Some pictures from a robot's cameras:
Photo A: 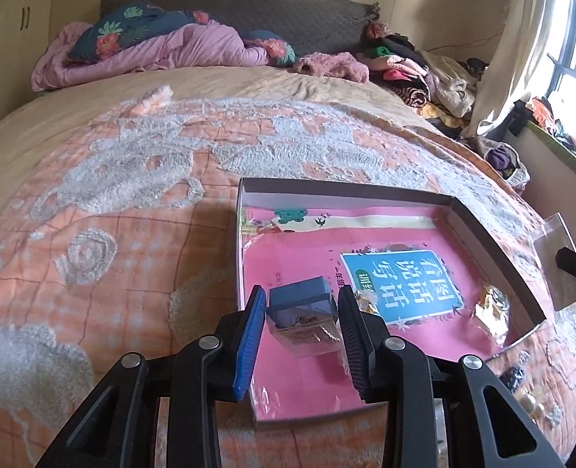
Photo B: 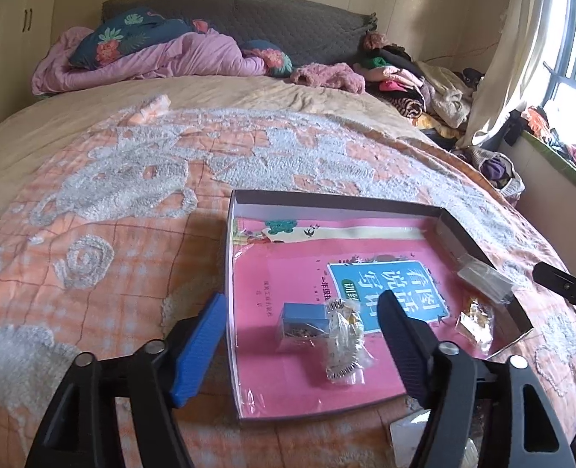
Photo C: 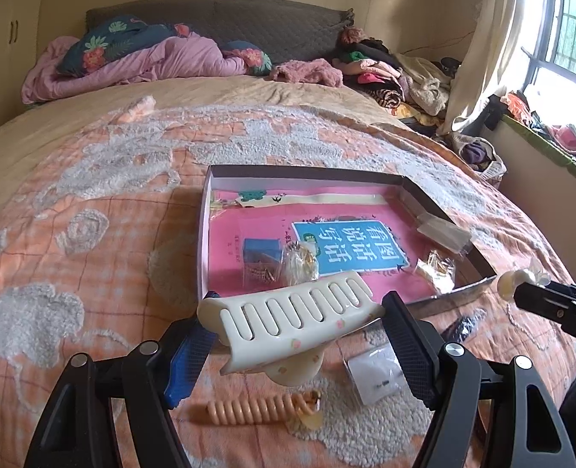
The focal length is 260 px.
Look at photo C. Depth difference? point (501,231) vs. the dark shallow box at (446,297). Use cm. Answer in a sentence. My estimate is 17 centimetres.
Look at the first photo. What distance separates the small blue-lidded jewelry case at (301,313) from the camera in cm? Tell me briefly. Roughly 11 centimetres.
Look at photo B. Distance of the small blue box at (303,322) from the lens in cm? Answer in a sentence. I'd estimate 16 centimetres.
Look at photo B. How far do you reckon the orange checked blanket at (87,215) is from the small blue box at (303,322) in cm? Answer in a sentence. It's about 27 centimetres.
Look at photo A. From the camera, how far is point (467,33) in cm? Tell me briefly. 131 centimetres.
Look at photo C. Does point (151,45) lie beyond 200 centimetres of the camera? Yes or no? No.
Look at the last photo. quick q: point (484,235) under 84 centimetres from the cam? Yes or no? Yes.
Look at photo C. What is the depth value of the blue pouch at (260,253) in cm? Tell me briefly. 20 centimetres, roughly.
